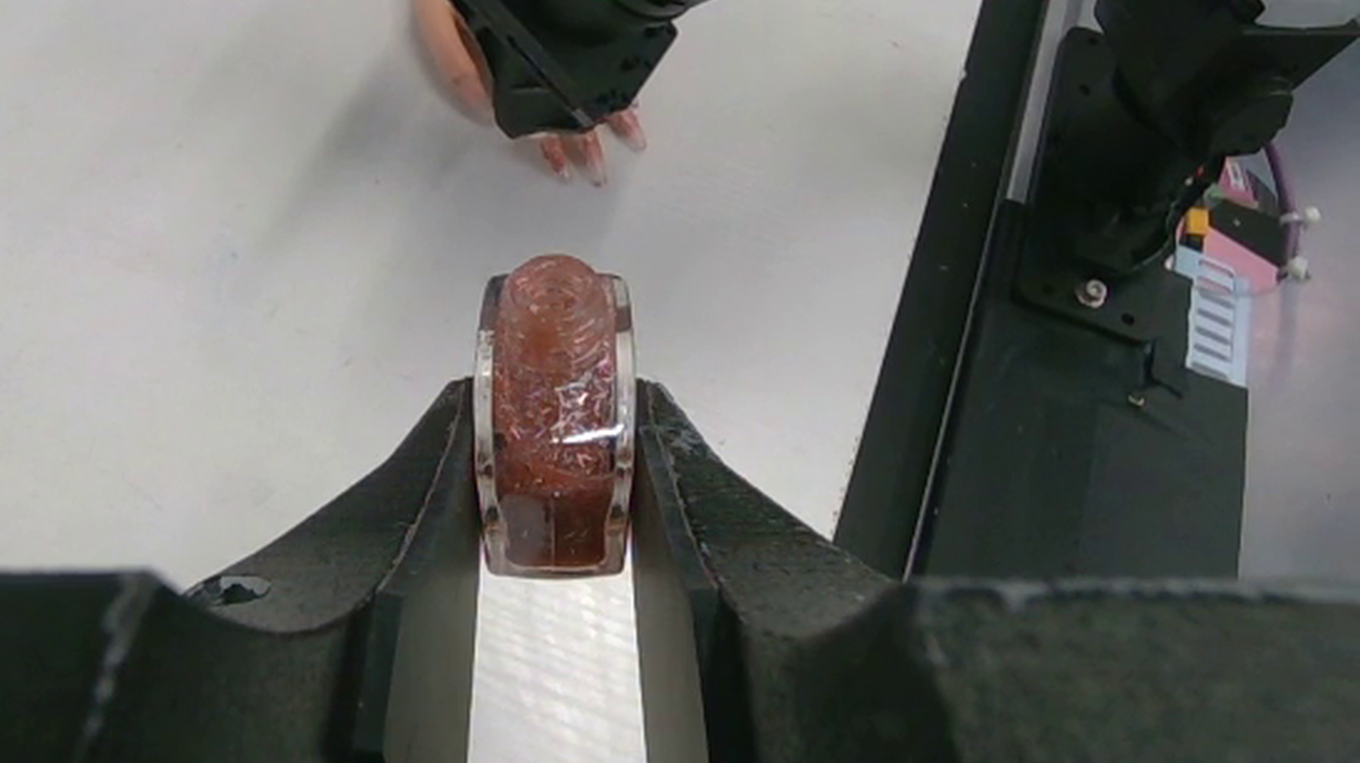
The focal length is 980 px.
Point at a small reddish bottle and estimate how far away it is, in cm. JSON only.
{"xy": [555, 356], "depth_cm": 12.8}
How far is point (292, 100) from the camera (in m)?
0.505
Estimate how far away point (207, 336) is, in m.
0.438
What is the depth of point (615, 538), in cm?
13.6
